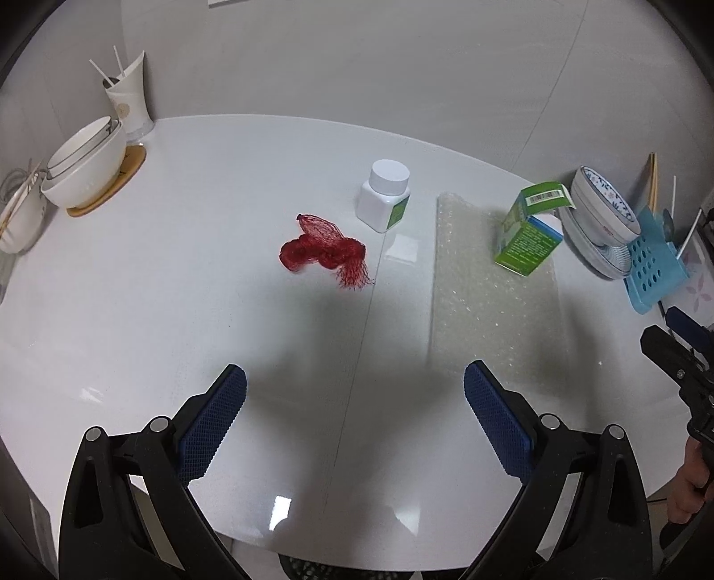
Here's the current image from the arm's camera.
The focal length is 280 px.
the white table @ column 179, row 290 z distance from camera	225 millimetres
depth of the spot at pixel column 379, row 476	172 millimetres
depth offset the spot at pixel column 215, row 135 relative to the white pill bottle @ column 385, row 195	118 millimetres
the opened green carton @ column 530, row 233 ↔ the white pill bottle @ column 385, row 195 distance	149 millimetres
